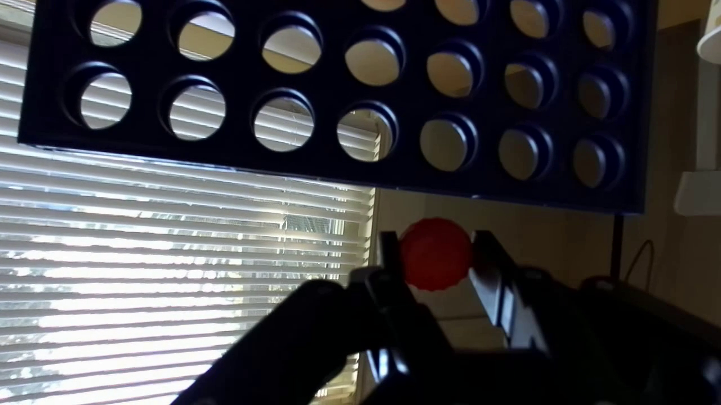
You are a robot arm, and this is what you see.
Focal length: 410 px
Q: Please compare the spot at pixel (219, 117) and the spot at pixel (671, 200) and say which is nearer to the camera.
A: the spot at pixel (219, 117)
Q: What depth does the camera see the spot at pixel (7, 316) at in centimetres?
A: 52.2cm
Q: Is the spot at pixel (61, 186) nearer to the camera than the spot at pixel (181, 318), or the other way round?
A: the spot at pixel (61, 186)
